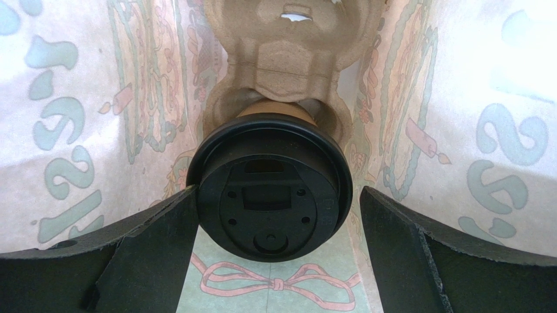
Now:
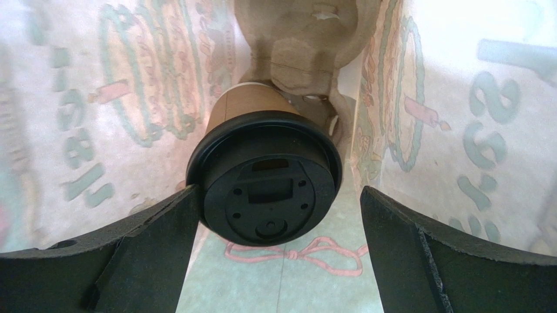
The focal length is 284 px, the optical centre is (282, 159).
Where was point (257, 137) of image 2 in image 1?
moved
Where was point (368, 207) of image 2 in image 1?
on the gripper
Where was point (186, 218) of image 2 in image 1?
on the gripper
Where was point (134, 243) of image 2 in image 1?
on the gripper
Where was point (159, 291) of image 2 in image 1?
on the gripper
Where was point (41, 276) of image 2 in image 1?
on the gripper
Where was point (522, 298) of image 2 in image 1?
on the gripper
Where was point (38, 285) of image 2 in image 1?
on the gripper
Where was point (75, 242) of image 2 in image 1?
on the gripper
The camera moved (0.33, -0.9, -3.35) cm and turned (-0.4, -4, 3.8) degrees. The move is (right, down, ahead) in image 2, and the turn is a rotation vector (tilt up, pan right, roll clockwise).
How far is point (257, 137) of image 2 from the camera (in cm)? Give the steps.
In image 1: it moved, so can't triangulate
Depth by eye ≈ 14.8 cm
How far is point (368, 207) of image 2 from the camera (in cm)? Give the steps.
In image 1: it moves with the camera, so can't triangulate
Depth by eye ≈ 13.8 cm
